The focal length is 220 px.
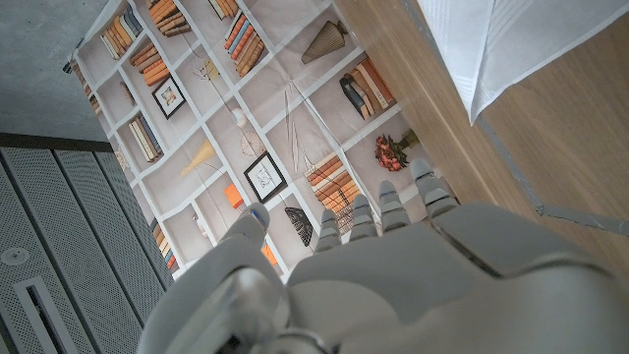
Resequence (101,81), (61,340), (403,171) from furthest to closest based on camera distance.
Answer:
1. (61,340)
2. (101,81)
3. (403,171)

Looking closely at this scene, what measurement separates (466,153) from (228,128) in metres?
0.59

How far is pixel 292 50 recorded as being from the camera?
601mm

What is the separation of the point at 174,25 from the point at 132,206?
3.956ft

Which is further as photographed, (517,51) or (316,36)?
(316,36)

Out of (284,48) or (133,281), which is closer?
(284,48)

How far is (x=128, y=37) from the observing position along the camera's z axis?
75.4 centimetres

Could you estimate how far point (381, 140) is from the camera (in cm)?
55.9

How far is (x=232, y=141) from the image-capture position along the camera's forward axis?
2.128 ft

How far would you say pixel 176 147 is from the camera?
0.70 metres

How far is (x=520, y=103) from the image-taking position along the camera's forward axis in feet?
0.73

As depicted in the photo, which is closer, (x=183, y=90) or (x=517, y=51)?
(x=517, y=51)

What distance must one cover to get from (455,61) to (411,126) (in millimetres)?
288

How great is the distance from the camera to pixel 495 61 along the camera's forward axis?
21.9cm

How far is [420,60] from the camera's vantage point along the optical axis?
35.3 cm

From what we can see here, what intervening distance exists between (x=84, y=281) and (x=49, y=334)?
0.699 ft

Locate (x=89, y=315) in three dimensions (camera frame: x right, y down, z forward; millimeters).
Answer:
(-1017, 562, 1013)

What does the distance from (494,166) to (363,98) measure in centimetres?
32.8

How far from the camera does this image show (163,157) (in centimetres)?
71.6

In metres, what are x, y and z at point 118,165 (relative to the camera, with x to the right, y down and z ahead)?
(-1.316, -0.109, 1.506)

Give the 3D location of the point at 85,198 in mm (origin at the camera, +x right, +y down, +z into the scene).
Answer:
(-1269, 79, 1241)

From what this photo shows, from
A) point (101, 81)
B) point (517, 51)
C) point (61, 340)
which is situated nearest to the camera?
point (517, 51)

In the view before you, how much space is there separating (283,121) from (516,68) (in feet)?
1.61
